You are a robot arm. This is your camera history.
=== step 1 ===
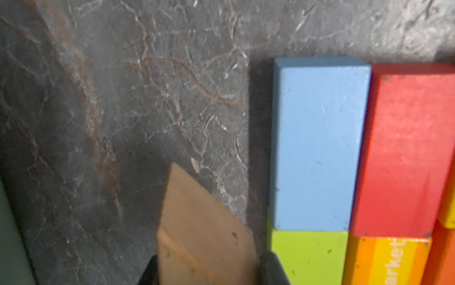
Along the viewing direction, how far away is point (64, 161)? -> The range from the camera to point (64, 161) is 12.6 cm.
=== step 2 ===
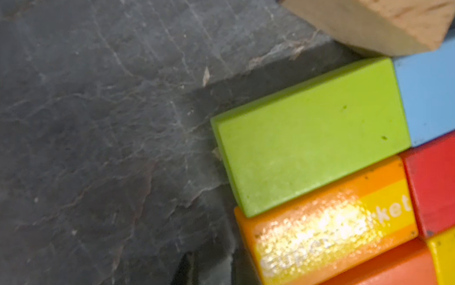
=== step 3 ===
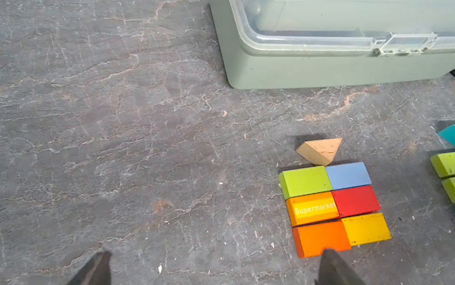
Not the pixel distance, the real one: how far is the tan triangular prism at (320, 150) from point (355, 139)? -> The actual distance between the tan triangular prism at (320, 150) and point (355, 139) is close to 9.2 cm.
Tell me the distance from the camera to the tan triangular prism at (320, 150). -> The distance between the lens and the tan triangular prism at (320, 150) is 38.1 cm.
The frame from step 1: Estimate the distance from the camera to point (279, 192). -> The scene depth at point (279, 192) is 11.2 cm.
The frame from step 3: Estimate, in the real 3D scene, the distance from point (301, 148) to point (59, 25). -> The estimated distance from point (59, 25) to point (301, 148) is 37.3 cm.
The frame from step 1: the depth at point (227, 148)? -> From the look of it, point (227, 148) is 12.2 cm from the camera.
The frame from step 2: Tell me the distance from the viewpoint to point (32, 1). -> Point (32, 1) is at a depth of 8.1 cm.
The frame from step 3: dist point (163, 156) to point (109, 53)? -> In the real scene, point (163, 156) and point (109, 53) are separated by 16.0 cm, point to point.
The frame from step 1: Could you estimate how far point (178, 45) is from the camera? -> The distance between the camera and point (178, 45) comes out to 10.4 cm.
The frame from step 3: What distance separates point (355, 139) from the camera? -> Point (355, 139) sits 43.9 cm from the camera.
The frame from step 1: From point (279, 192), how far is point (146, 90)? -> The estimated distance from point (146, 90) to point (279, 192) is 6.3 cm.
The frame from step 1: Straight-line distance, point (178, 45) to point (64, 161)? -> Straight-line distance, point (178, 45) to point (64, 161): 7.1 cm.
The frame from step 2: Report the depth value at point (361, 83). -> The range from the camera to point (361, 83) is 9.4 cm.
